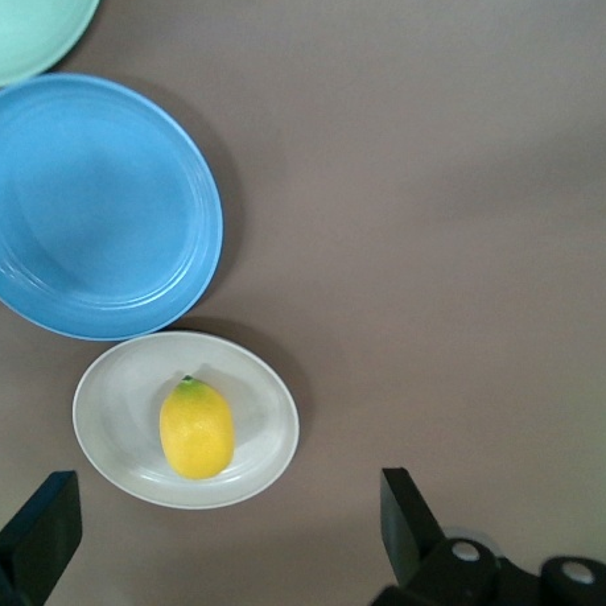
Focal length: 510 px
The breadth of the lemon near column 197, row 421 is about 0.06 meters.
